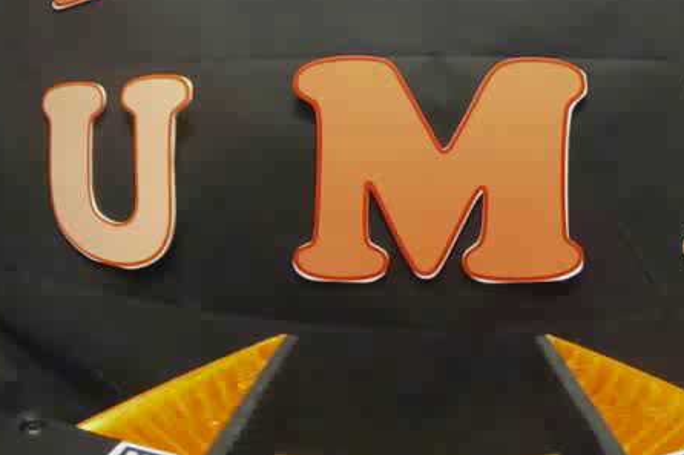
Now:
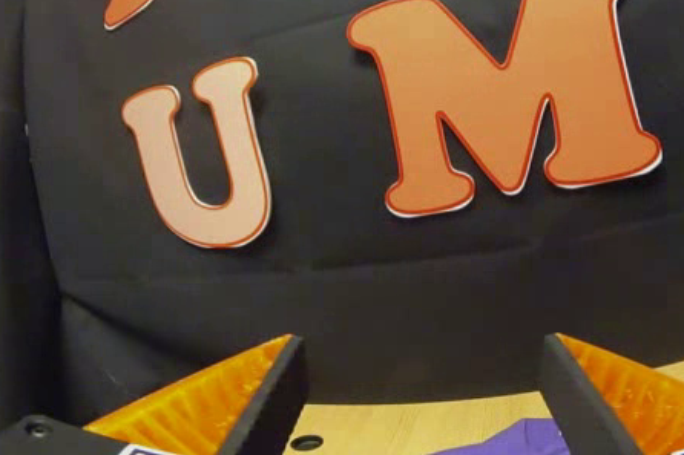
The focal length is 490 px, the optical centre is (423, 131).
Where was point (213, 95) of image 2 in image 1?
[141, 108]
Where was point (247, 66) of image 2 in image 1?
[183, 87]
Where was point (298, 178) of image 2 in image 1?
[206, 214]
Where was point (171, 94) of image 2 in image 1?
[97, 94]
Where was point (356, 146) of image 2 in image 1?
[275, 196]
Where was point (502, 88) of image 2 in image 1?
[438, 170]
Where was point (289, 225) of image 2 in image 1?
[186, 259]
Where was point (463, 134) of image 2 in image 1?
[388, 208]
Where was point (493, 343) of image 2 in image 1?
[370, 416]
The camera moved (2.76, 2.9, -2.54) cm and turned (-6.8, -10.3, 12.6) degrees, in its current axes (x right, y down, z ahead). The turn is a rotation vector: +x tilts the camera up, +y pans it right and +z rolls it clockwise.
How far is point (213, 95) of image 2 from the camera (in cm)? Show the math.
Match in image 1: (141, 108)
Lens distortion: too large to triangulate
Depth ≈ 75.7 cm
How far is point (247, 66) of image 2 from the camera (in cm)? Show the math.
Match in image 1: (183, 87)
Lens distortion: too large to triangulate
Depth ≈ 73.4 cm
